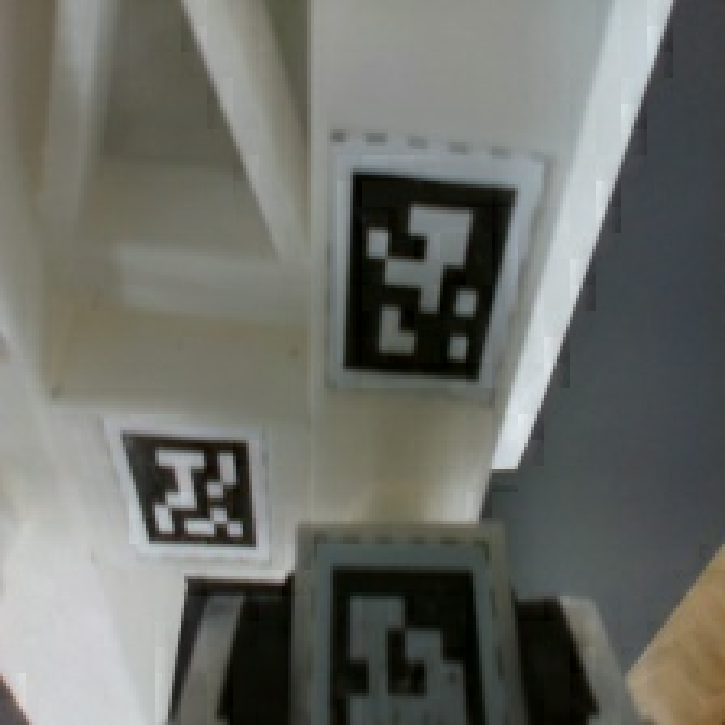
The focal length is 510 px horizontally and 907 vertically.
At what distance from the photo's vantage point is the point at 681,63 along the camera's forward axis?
161 mm

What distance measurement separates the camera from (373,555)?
0.072m

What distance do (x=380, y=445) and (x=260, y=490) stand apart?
0.88 inches

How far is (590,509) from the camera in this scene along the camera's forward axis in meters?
0.276

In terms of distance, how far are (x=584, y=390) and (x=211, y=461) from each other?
0.629ft

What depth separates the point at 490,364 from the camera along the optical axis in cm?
7.5

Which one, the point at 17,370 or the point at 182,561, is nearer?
the point at 17,370

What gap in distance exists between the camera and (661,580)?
0.315 metres

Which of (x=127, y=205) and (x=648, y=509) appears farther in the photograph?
(x=648, y=509)

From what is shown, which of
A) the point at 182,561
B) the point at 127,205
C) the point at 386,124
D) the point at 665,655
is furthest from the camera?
the point at 665,655

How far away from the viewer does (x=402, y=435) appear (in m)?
0.082

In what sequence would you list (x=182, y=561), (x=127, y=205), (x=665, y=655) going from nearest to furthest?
(x=127, y=205), (x=182, y=561), (x=665, y=655)

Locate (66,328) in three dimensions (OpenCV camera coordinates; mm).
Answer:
(-47, -2, 80)

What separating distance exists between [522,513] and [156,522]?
0.224 m

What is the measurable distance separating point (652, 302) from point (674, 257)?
0.014 m

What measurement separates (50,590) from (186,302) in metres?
0.050

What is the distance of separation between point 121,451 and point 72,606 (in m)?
0.035

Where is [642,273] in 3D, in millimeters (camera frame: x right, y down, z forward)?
(107, -18, 200)

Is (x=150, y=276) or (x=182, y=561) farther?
(x=182, y=561)

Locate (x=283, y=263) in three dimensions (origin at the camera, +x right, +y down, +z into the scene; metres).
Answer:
(-0.013, -0.008, 0.078)

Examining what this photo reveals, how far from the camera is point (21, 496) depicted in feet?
0.288

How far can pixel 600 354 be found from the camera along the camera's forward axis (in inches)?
8.68

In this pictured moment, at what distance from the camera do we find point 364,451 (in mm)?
84
